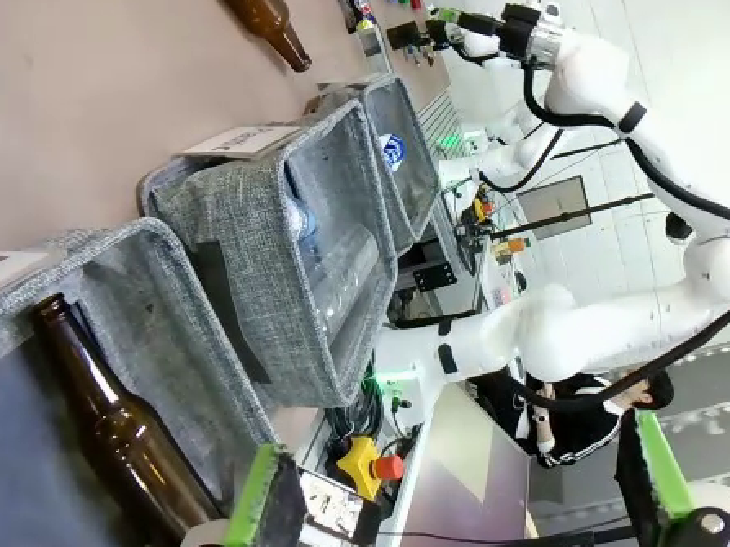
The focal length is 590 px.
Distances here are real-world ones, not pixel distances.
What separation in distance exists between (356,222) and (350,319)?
140mm

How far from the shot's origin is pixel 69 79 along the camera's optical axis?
0.384m

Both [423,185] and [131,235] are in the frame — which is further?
[423,185]

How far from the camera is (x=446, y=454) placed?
1.151 m

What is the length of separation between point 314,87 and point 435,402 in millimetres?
632

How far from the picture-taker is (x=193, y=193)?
42.4 centimetres

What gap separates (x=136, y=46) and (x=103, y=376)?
11.63 inches

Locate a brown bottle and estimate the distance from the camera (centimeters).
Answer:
[124, 426], 31.8 centimeters

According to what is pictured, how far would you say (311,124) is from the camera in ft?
1.727

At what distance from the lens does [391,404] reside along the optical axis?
1.055 metres

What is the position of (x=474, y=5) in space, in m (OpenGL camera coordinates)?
(0.540, 1.392, -2.816)

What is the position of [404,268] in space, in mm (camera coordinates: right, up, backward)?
(145, 18, -2199)

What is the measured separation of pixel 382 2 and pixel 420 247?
2.992 feet

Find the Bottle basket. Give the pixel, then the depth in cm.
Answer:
[151, 311], 38.8 cm

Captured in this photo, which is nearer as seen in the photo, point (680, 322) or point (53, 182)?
point (53, 182)

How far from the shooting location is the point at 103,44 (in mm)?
423

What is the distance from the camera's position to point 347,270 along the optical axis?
2.163ft

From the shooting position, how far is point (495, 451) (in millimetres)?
1314
